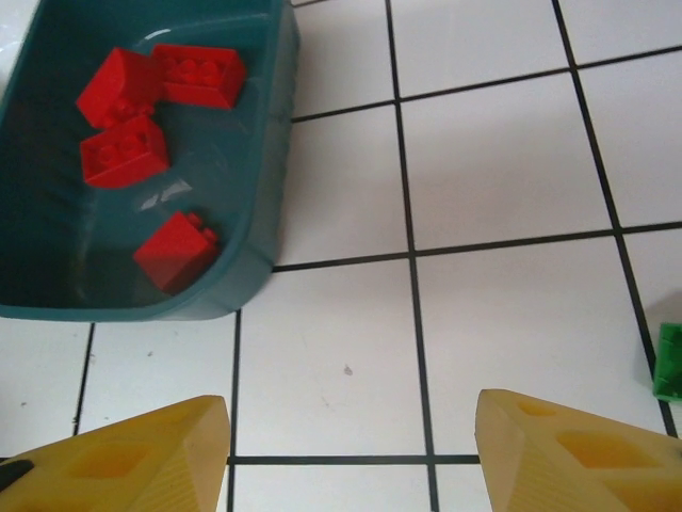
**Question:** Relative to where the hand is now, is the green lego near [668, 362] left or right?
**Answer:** Right

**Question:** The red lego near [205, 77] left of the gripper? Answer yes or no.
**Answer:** Yes

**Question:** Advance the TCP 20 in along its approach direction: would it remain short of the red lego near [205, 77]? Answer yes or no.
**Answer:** No

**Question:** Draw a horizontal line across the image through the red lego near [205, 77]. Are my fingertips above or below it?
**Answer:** Below

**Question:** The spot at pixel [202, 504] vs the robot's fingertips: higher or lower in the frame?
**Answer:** Lower

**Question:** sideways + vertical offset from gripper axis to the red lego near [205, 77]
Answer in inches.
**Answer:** Left 3.5 in; up 2.3 in

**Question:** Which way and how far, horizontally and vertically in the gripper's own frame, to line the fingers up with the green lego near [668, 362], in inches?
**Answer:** Right 5.3 in; down 1.7 in

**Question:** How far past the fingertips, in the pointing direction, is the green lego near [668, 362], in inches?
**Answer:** 2.7 in

